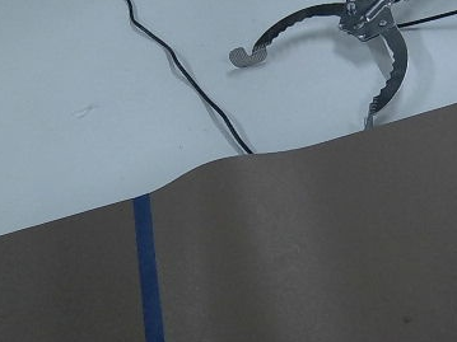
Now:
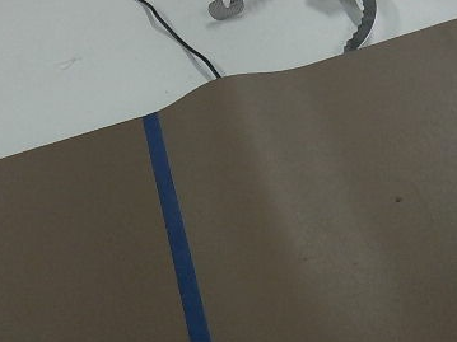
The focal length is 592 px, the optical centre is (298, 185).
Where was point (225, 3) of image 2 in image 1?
[247, 51]
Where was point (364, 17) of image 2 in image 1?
[394, 70]
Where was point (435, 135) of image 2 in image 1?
[455, 240]
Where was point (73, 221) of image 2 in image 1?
[49, 320]
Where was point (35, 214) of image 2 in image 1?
[11, 308]
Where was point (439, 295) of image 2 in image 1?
out of view
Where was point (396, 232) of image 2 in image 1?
out of view
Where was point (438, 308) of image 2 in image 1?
out of view
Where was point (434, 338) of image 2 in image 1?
out of view
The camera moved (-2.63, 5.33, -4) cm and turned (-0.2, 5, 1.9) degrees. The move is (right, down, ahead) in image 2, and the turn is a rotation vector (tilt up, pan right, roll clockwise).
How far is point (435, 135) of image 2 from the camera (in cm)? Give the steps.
Same point in image 1: (455, 240)
Lens distortion: small
Without the rotation = (455, 240) rotated by (0.2, -5, -1.9) degrees = (402, 233)
Parallax in y = 233 - 135 = 98 px
Pixels from centre = 233 - 185 = 48 px
Depth = (focal length * move down - pixels from centre * move ahead) / parallax = (592 * 5.33 - 48 * (-4)) / 98 = (3155.36 - (-192)) / 98 = 3347.36 / 98 = 34.2 cm
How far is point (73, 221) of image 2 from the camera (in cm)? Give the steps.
Same point in image 1: (49, 320)
Lens distortion: small
Without the rotation = (49, 320) rotated by (0.2, -5, -1.9) degrees = (-9, 333)
Parallax in y = 333 - 221 = 112 px
Pixels from centre = 333 - 185 = 148 px
Depth = (focal length * move down - pixels from centre * move ahead) / parallax = (592 * 5.33 - 148 * (-4)) / 112 = (3155.36 - (-592)) / 112 = 3747.36 / 112 = 33.5 cm
